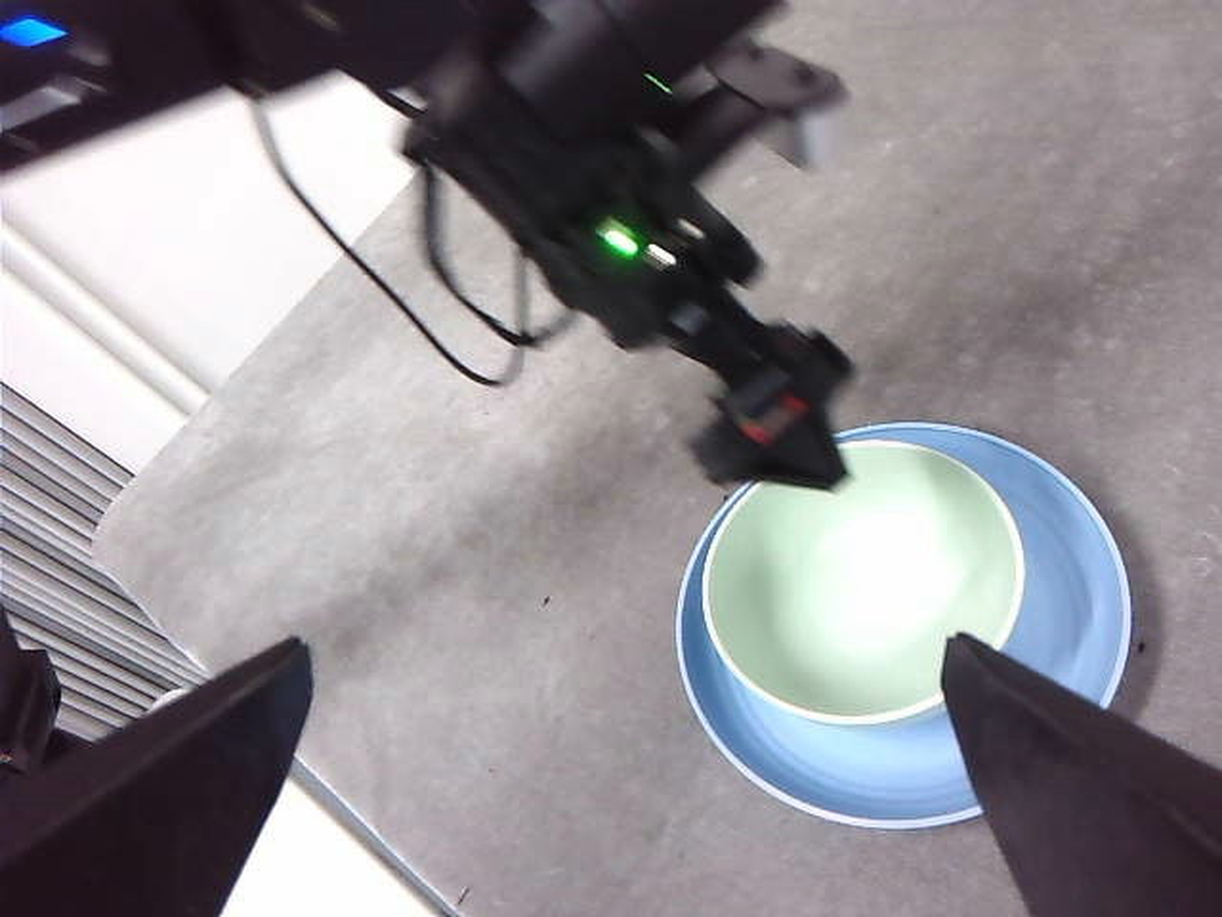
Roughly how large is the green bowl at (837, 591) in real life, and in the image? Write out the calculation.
Real size: about 13.4 cm
Opposite edges: (705, 582), (1022, 582)
Size in pixels = 1022 - 705 = 317 px
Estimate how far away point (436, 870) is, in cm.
43.3
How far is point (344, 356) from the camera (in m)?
0.75
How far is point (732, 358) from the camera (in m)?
0.31
